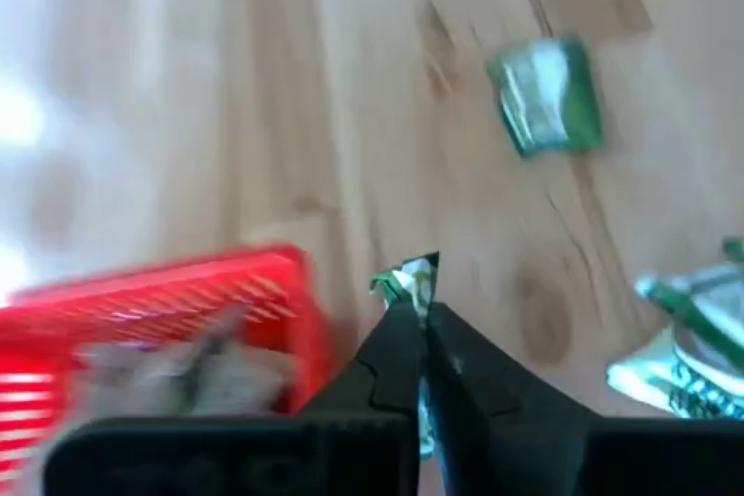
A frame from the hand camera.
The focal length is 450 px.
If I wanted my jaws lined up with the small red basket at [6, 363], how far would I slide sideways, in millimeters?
From here, 161 millimeters to the left.
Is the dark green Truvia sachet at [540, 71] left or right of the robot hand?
My answer: right.
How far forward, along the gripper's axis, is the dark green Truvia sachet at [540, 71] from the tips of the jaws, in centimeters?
The dark green Truvia sachet at [540, 71]: 9.1 centimeters.
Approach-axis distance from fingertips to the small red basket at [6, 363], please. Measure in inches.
2.2 inches or so.
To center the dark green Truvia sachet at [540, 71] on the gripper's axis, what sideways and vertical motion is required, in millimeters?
It's 50 millimeters to the right and 60 millimeters up.
